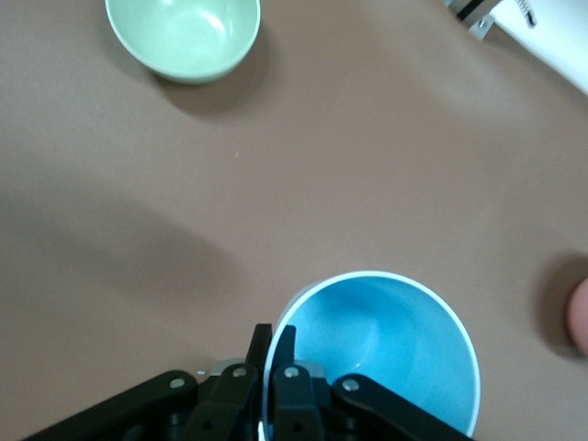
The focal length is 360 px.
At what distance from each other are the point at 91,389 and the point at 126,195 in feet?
0.618

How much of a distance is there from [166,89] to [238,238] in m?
0.170

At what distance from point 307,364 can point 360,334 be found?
0.212 ft

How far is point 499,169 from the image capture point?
43.6 centimetres

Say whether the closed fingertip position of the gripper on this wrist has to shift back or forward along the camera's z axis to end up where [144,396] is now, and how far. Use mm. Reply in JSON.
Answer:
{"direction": "back", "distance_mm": 61}

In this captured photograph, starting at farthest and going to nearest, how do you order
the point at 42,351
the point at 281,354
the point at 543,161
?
the point at 543,161, the point at 42,351, the point at 281,354

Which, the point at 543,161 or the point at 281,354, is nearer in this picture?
the point at 281,354

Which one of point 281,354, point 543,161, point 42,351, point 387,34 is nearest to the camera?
point 281,354

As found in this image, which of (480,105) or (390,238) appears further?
(480,105)

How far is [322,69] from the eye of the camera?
398 millimetres

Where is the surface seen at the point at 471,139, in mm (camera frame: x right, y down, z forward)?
(213, -104, 431)

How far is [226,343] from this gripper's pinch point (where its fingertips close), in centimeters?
21.5

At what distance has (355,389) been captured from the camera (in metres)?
0.108

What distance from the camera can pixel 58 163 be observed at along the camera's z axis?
1.119 ft

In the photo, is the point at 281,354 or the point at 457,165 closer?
the point at 281,354

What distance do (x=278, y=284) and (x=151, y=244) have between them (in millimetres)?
135

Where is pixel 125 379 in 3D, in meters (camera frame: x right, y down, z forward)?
(-0.166, 0.151, 0.342)

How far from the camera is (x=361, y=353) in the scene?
19.0cm

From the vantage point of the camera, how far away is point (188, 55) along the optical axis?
0.359m

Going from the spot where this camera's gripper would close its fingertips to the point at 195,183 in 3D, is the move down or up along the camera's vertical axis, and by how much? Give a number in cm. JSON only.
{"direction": "up", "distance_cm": 10.4}

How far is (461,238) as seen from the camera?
42.1 centimetres

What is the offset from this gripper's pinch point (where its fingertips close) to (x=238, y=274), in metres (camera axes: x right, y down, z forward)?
(-0.050, -0.011, 0.204)

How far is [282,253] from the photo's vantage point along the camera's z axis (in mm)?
379

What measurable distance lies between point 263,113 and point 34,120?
221 mm

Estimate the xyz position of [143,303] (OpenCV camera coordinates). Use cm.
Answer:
(-15.1, 7.8, 34.9)

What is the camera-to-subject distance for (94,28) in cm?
35.4

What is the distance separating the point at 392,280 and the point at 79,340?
323mm
